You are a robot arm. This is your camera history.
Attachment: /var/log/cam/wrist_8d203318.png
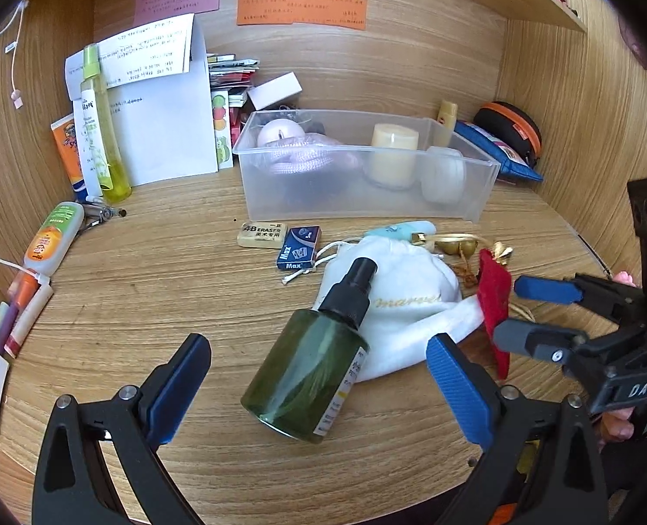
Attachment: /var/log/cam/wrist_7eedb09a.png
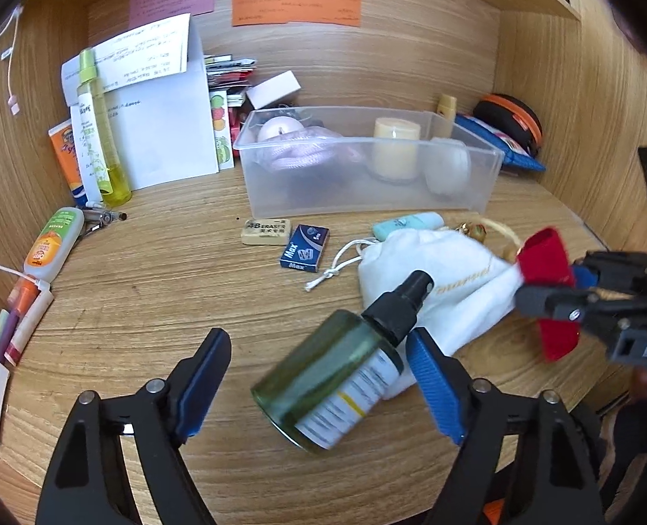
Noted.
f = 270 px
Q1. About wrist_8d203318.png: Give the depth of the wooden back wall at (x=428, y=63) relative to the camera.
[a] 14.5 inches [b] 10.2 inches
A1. [a] 14.5 inches

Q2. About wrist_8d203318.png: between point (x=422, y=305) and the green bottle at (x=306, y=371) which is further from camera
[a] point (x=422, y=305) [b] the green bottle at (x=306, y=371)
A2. [a] point (x=422, y=305)

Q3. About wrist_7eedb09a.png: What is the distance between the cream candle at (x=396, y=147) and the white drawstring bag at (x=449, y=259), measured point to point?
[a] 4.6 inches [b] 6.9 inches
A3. [a] 4.6 inches

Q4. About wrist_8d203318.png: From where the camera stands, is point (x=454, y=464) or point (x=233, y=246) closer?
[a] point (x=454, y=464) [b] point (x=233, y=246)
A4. [a] point (x=454, y=464)

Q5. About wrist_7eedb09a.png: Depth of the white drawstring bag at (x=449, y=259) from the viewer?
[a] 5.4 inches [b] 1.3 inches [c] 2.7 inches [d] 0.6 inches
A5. [a] 5.4 inches

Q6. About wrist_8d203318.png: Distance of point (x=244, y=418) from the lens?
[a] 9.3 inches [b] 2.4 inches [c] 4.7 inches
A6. [c] 4.7 inches

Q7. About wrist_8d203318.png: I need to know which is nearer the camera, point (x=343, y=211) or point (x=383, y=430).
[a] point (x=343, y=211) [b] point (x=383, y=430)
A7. [b] point (x=383, y=430)

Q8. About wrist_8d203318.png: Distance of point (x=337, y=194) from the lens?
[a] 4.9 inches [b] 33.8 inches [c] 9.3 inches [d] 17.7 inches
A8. [c] 9.3 inches

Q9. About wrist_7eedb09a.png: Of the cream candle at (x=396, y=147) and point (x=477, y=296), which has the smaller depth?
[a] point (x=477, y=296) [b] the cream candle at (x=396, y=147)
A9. [a] point (x=477, y=296)

